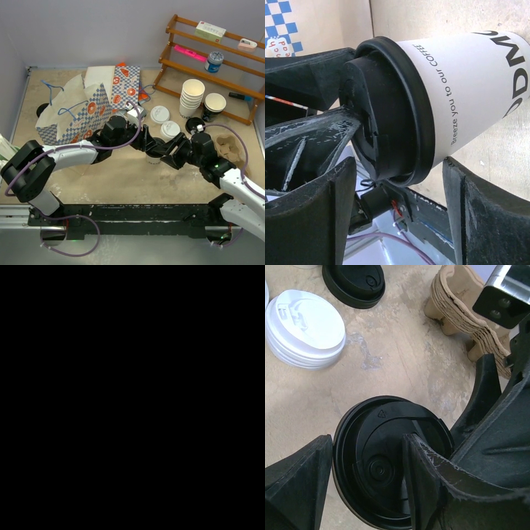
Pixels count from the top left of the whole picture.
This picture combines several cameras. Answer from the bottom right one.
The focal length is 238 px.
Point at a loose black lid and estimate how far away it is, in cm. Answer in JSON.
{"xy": [354, 283], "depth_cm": 30.0}
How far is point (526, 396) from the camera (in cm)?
13.6
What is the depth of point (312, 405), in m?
0.257
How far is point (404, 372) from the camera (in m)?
0.335
